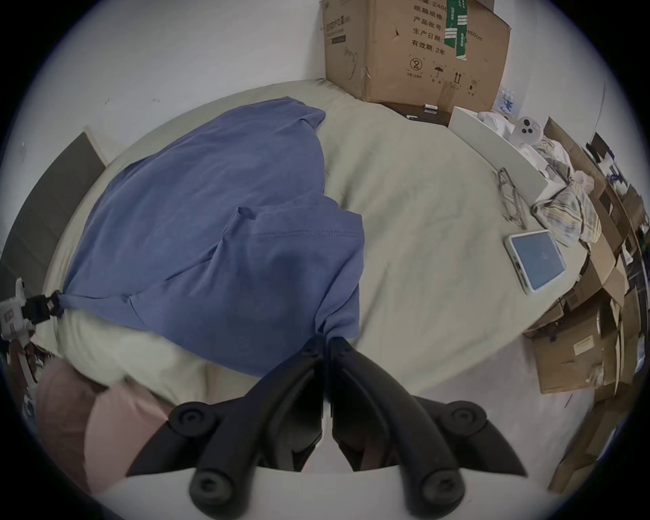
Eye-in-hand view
**Question:** Say how much deeper the spot at pixel x=430, y=186 sits than the spot at pixel x=342, y=378. (in cm) No need to be exact.
**Answer:** 13

**Question:** Say how much deeper the spot at pixel x=437, y=143 sits than the spot at pixel x=246, y=248. (in cm) No need to be exact.
**Answer:** 12

**Question:** Say how much deeper the spot at pixel x=204, y=171 sits than the spot at pixel x=211, y=352. (in cm) No need to be exact.
**Answer:** 11

**Question:** i need the depth for the spot at pixel x=405, y=416
(in cm) No need to be exact.
**Answer:** 4

**Question:** The spot at pixel x=342, y=378 from the spot at pixel x=246, y=248, distance? (in cm) No need to be exact.
**Answer:** 13

